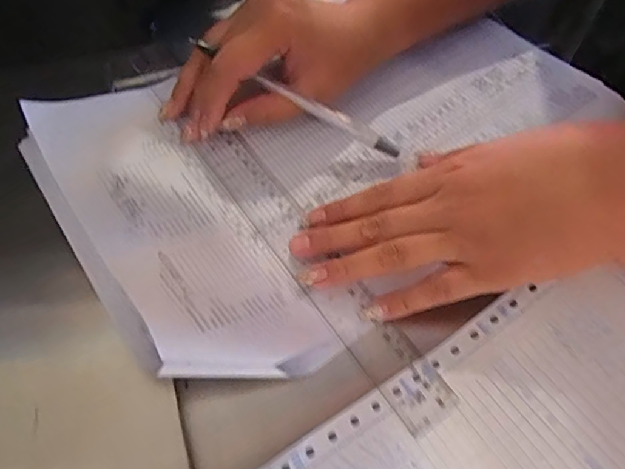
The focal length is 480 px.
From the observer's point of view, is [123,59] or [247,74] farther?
[123,59]

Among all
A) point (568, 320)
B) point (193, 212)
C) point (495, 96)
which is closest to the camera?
point (568, 320)

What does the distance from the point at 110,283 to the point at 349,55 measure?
194 mm

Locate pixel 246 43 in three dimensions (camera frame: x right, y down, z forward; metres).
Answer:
(-0.038, -0.109, 0.272)

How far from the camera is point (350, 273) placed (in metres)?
0.25

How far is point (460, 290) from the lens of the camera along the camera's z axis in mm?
235

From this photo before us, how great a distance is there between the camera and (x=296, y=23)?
27.7cm

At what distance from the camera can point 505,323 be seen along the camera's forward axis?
243 millimetres

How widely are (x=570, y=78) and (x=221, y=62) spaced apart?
0.23 meters

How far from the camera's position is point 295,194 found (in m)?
0.29

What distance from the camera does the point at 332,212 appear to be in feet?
0.89

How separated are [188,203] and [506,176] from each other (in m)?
0.17

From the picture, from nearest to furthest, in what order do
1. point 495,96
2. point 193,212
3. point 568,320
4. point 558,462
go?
point 558,462, point 568,320, point 193,212, point 495,96

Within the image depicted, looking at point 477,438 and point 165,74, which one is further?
point 165,74

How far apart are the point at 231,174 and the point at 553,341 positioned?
202mm

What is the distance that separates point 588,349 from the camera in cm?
22.7

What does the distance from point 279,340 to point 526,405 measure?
0.12 m

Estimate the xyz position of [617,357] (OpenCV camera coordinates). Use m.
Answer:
(0.141, 0.057, 0.221)

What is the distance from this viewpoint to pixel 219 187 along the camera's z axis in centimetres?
29.3

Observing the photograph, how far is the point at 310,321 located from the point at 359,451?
66 mm

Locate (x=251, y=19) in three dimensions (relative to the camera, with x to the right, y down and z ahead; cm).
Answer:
(-3.6, -12.5, 27.8)

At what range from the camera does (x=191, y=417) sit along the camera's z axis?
224 mm

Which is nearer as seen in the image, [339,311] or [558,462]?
[558,462]
